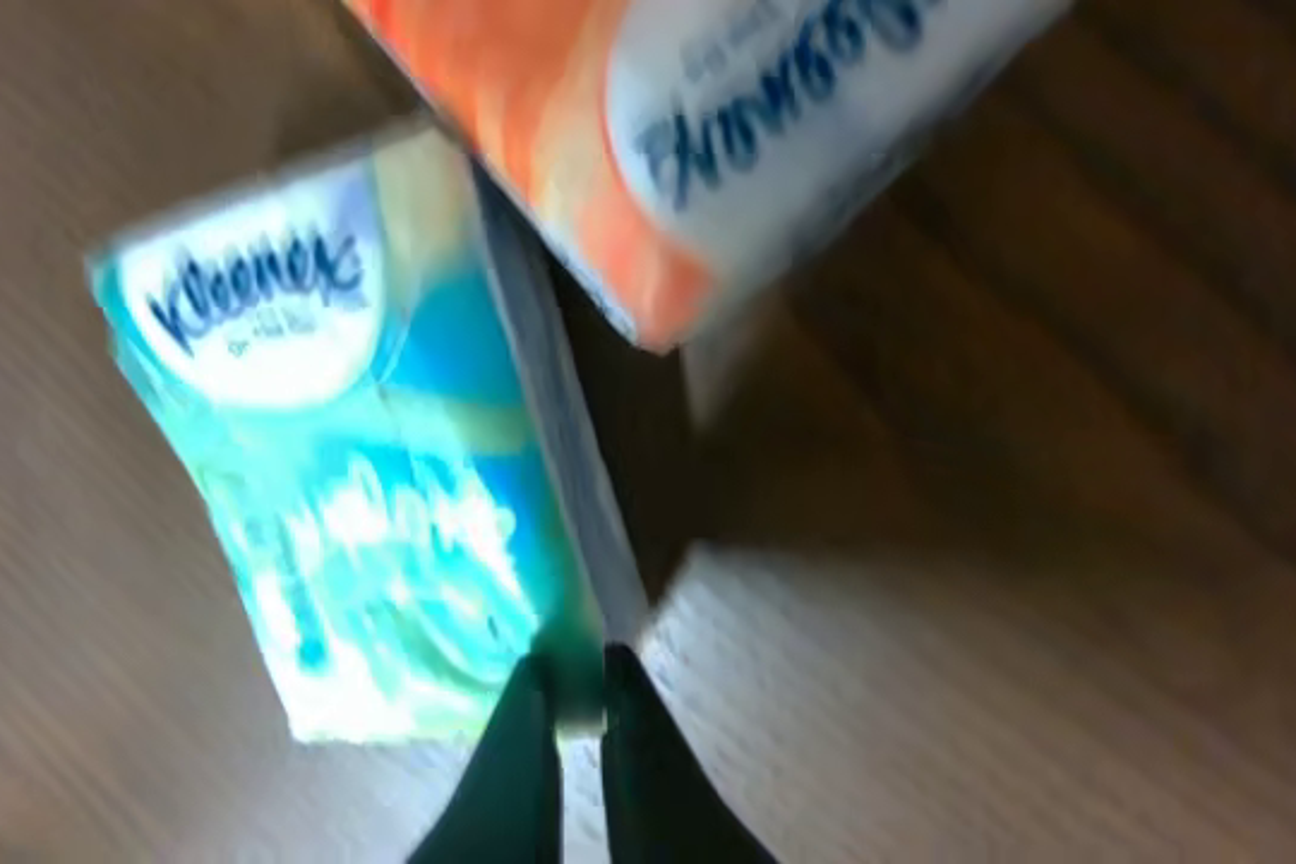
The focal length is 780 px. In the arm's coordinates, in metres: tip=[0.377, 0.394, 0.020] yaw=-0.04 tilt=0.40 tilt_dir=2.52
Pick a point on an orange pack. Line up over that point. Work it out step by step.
Orange pack: pixel (709, 121)
Going straight down, the gripper lands at: (617, 619)
Offset right in the picture: about 0.017 m
Offset up in the picture: about 0.067 m
Picture right, in the arm's axes = (cos(yaw), sin(yaw)) = (cos(-0.04), sin(-0.04)) = (0.999, -0.040)
Picture up, in the arm's axes = (-sin(yaw), cos(yaw)) = (0.040, 0.999)
Move = offset right * picture right + offset up * picture up = 0.017 * (0.999, -0.040) + 0.067 * (0.040, 0.999) = (0.020, 0.066) m
Target = tip + move = (0.377, 0.394) + (0.020, 0.066) = (0.397, 0.460) m
Length of the move = sqrt(0.020^2 + 0.066^2) = 0.069 m
Lined up already (within 0.02 m)? 0.069 >= 0.02, so no
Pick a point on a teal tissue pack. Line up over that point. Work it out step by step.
Teal tissue pack: pixel (337, 457)
Going straight down, the gripper lands at: (617, 619)
Offset right in the picture: about -0.028 m
Offset up in the picture: about 0.031 m
Picture right, in the arm's axes = (cos(yaw), sin(yaw)) = (cos(-0.04), sin(-0.04)) = (0.999, -0.040)
Picture up, in the arm's axes = (-sin(yaw), cos(yaw)) = (0.040, 0.999)
Move = offset right * picture right + offset up * picture up = -0.028 * (0.999, -0.040) + 0.031 * (0.040, 0.999) = (-0.027, 0.032) m
Target = tip + move = (0.377, 0.394) + (-0.027, 0.032) = (0.350, 0.426) m
Length of the move = sqrt((-0.027)^2 + 0.032^2) = 0.042 m
Lined up already (within 0.02 m)? 0.042 >= 0.02, so no
